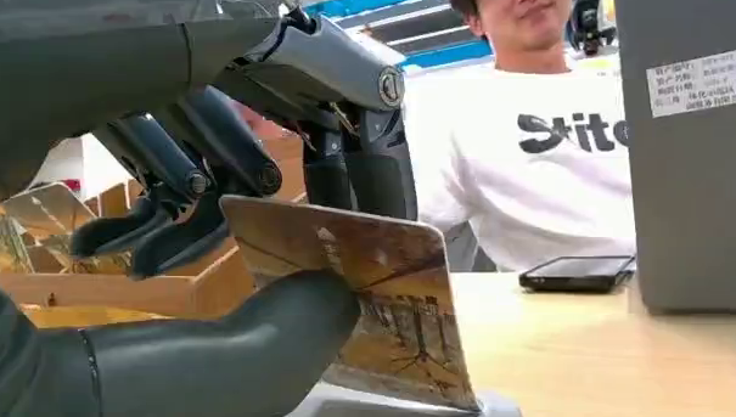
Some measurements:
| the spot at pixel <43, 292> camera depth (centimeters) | 24.7 |
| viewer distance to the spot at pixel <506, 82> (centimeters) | 86.4 |
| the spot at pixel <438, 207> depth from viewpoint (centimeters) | 83.0 |
